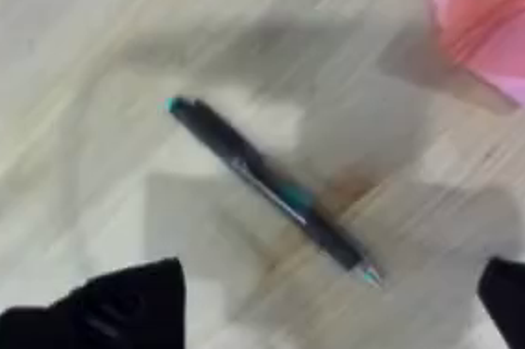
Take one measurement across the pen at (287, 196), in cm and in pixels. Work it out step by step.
Actual size ~ 14.5 cm
Opposite edges: (175, 97), (382, 279)
Apparent size = sqrt((382 - 175)**2 + (279 - 97)**2) = 276 px
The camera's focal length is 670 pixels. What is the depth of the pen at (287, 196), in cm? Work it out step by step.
Depth = focal length * actual size / apparent size = 670 * 14.5 / 276 = 35.2 cm
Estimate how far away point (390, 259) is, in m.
0.355
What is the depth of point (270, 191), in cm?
35.5
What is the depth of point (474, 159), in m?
0.342
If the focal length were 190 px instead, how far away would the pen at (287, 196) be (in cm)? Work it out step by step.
Depth = focal length * actual size / apparent size = 190 * 14.5 / 276 = 10.0 cm
